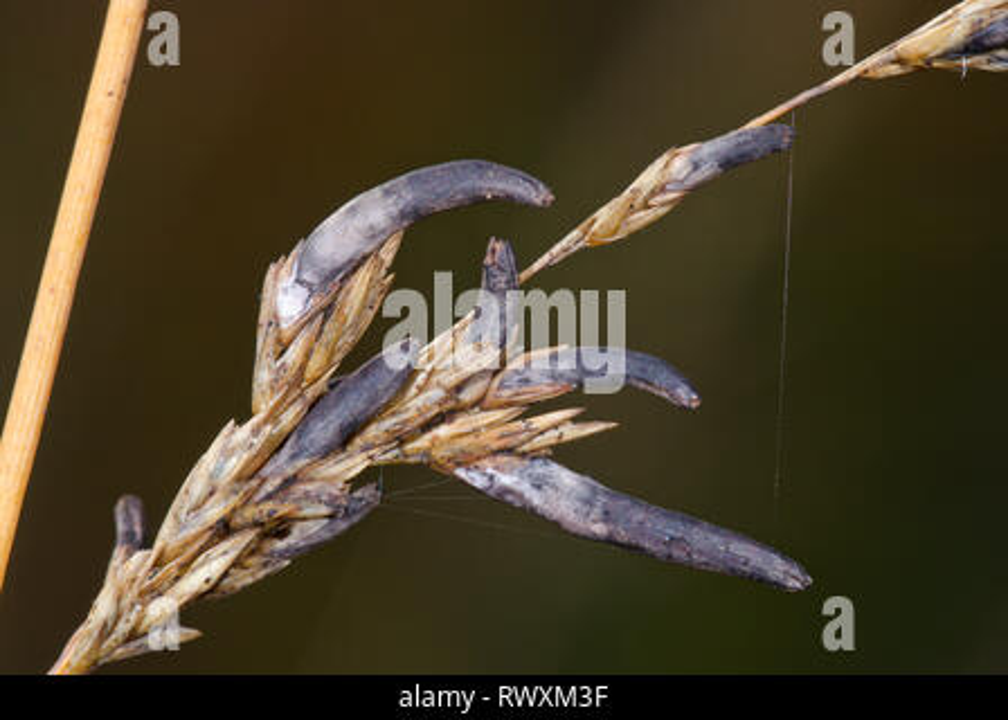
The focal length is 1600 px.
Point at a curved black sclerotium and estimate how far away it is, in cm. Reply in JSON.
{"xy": [626, 518], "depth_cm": 5.1}
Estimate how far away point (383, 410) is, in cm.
5.5
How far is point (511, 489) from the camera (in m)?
0.053
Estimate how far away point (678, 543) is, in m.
0.051
